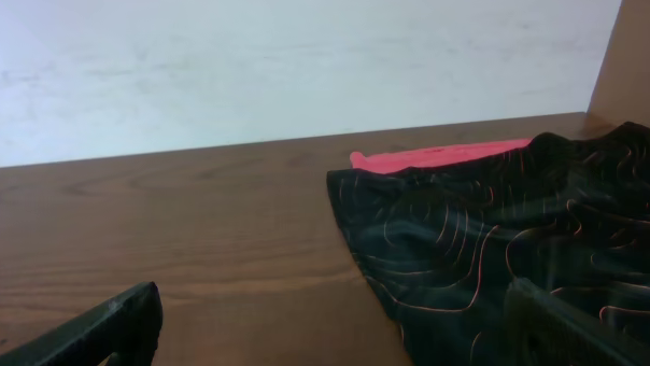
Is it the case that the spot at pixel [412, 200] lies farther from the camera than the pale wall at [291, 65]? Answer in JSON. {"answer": false}
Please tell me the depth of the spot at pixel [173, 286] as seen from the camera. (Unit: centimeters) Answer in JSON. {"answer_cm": 33.2}
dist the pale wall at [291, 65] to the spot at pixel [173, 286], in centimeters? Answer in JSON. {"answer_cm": 37.5}
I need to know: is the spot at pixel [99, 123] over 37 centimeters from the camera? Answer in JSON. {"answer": true}
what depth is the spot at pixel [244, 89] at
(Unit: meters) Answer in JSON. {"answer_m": 0.567}
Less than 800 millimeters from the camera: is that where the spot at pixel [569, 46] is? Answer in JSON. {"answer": true}
